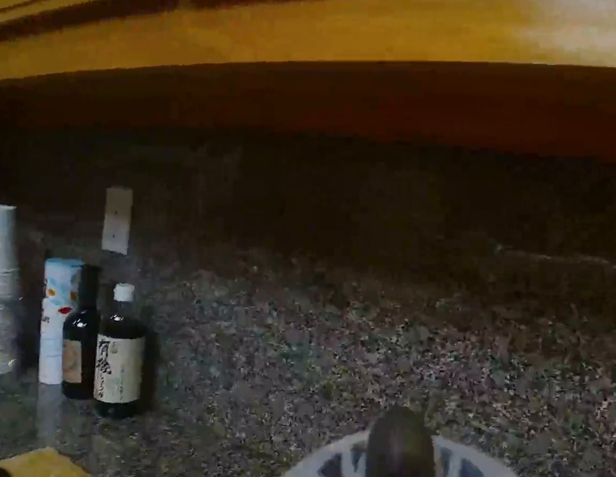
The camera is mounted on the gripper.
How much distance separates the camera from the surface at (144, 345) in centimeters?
82.5 centimetres
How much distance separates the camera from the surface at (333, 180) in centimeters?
69.1 centimetres
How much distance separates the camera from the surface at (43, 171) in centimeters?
107.9 centimetres
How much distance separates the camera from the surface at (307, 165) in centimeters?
71.6 centimetres
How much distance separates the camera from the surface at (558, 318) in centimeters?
51.9 centimetres
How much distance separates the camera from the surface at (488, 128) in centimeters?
47.3 centimetres
